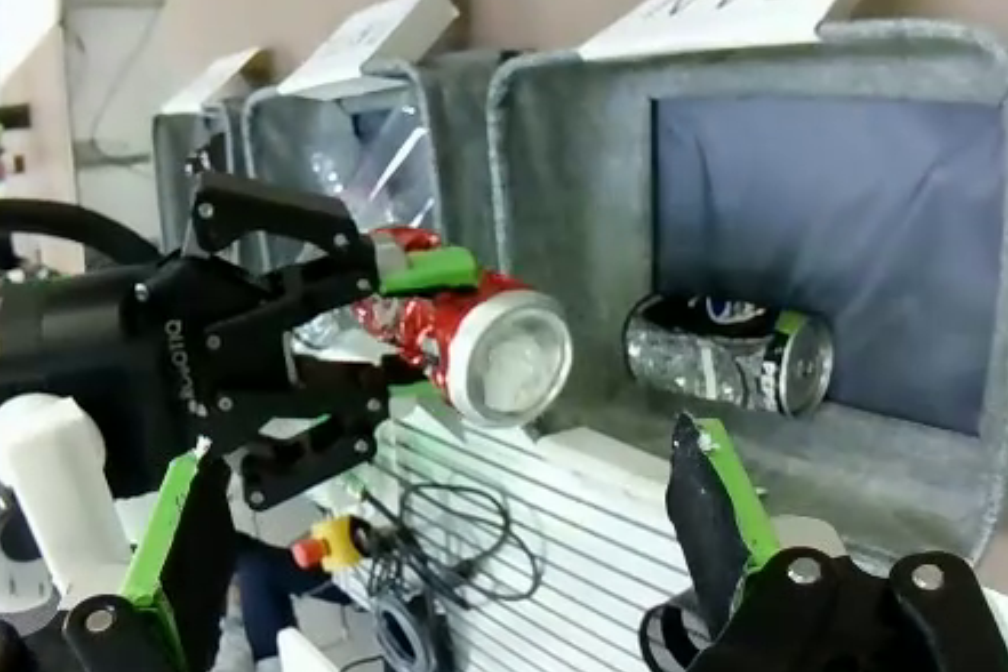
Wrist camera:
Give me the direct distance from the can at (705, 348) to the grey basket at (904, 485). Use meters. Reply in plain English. In the real scene, the can at (705, 348) and the grey basket at (904, 485) are separated by 0.126 meters, point to point.
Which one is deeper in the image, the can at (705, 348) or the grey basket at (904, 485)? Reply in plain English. Measured from the camera, the farther of the grey basket at (904, 485) and the can at (705, 348) is the can.
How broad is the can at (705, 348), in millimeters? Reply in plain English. The can at (705, 348) has a width of 52 millimeters.
